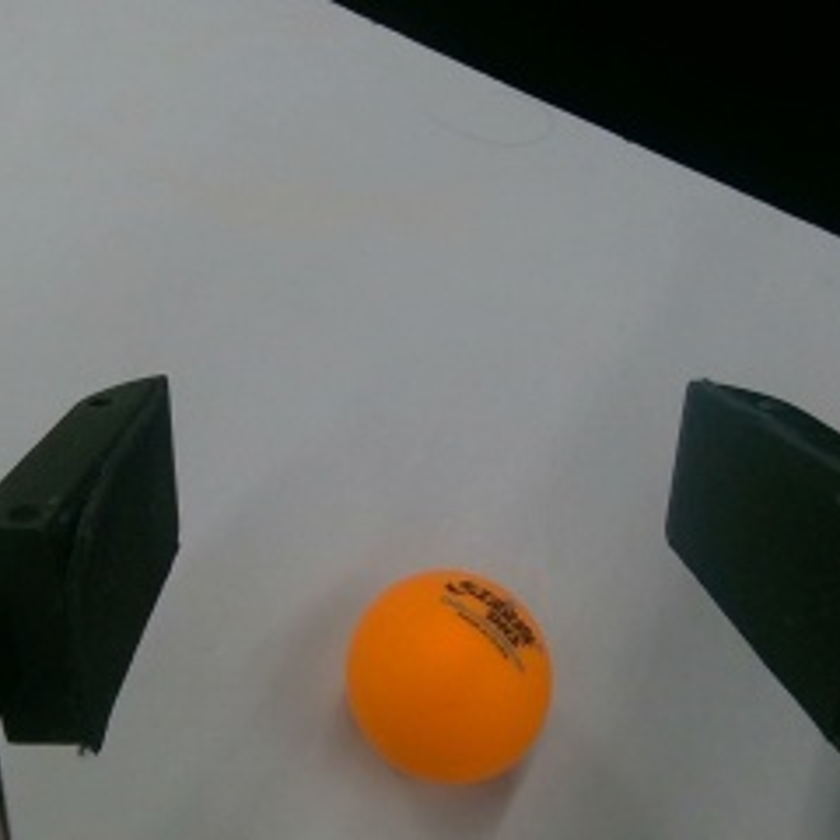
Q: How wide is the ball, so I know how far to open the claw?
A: approx. 3.8cm
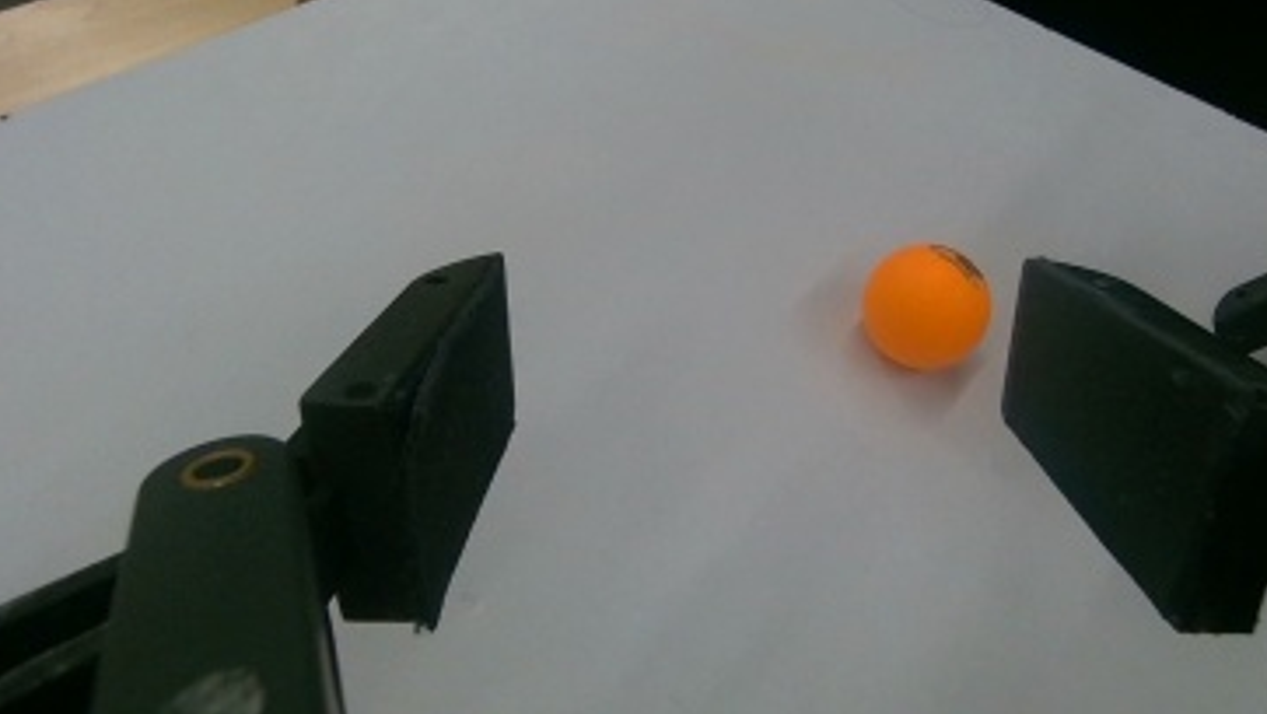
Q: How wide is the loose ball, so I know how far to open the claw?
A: approx. 3.9cm
